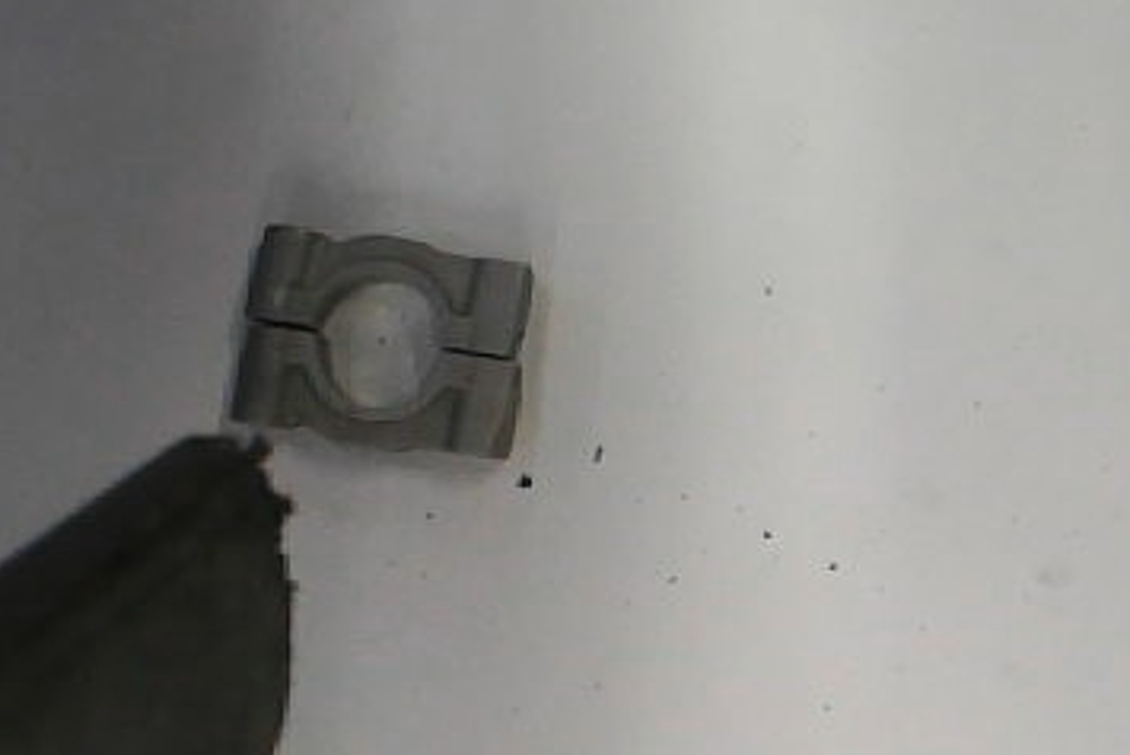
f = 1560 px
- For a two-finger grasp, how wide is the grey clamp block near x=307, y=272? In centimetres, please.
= 5.1
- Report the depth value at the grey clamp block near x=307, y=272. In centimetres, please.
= 30.0
